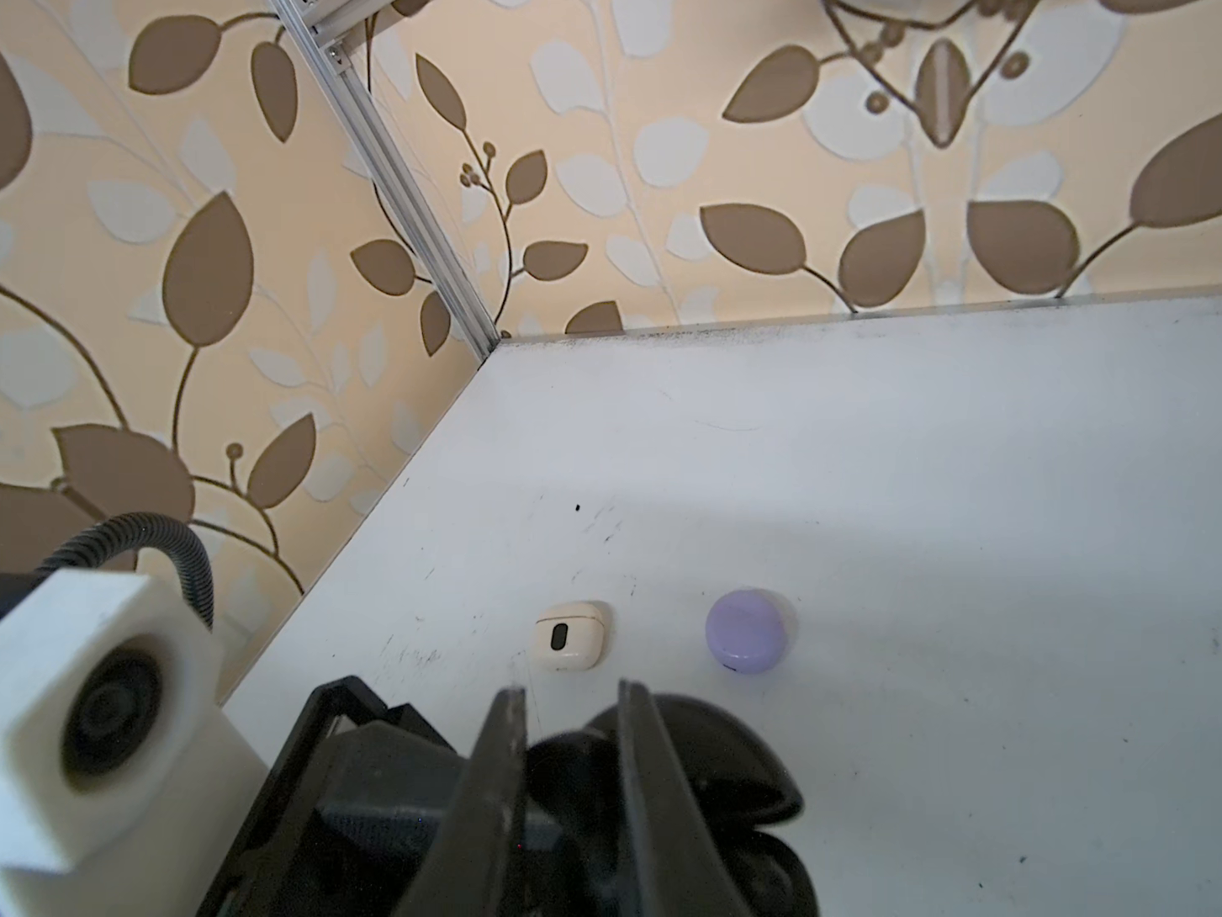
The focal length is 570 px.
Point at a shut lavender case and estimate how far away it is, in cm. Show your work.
Pixel: (748, 628)
Edge pixels: (707, 641), (784, 622)
Size in the image = √((784 - 707)² + (641 - 622)²) = 79 px
True size ≈ 4.9 cm
Depth = focal length × true size / size in the image = 570 × 4.9 / 79 = 35.4 cm
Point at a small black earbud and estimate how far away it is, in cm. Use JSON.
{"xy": [559, 768], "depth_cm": 9.3}
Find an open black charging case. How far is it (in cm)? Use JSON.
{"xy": [711, 756], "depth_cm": 10.1}
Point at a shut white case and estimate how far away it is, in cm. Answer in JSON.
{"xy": [567, 633], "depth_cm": 40.6}
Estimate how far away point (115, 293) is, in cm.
51.8
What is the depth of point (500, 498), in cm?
57.7
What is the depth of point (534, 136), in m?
0.625
